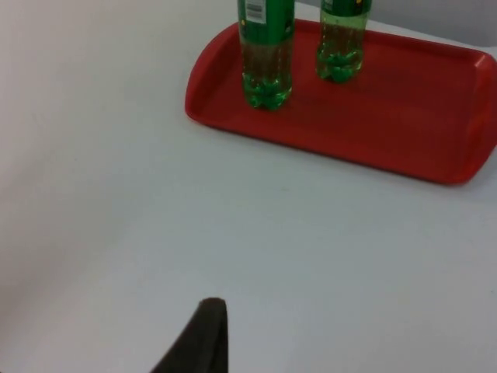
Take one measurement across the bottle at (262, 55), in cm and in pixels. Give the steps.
True span ≈ 5.8 cm
Endpoints: (242, 55), (291, 55)
Apparent span = 291 − 242 = 49 px
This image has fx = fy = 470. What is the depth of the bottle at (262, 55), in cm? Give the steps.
Depth = focal length × true span ÷ apparent span = 470 × 5.8 ÷ 49 = 55.6 cm
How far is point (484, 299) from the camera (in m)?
0.42
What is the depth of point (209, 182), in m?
0.53
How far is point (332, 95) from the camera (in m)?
0.62
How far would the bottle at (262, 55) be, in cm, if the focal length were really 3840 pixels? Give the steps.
Depth = focal length × true span ÷ apparent span = 3840 × 5.8 ÷ 49 = 454.5 cm
